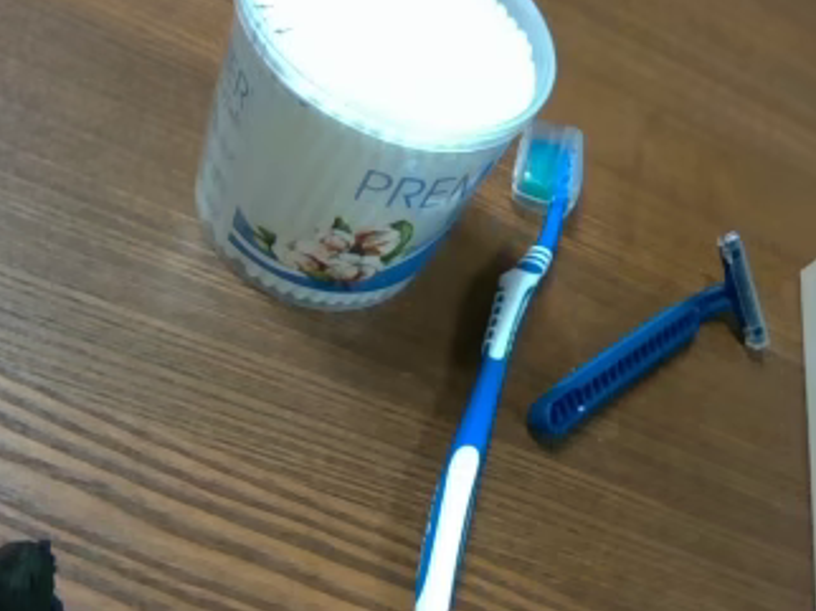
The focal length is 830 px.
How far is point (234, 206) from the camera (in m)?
0.216
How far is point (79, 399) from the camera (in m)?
0.199
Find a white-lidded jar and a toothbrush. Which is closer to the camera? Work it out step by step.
White-lidded jar: at (340, 178), depth: about 19.2 cm
Toothbrush: at (548, 153), depth: about 30.6 cm
Comparison: 19.2 < 30.6
Closer: white-lidded jar
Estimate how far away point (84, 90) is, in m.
0.248
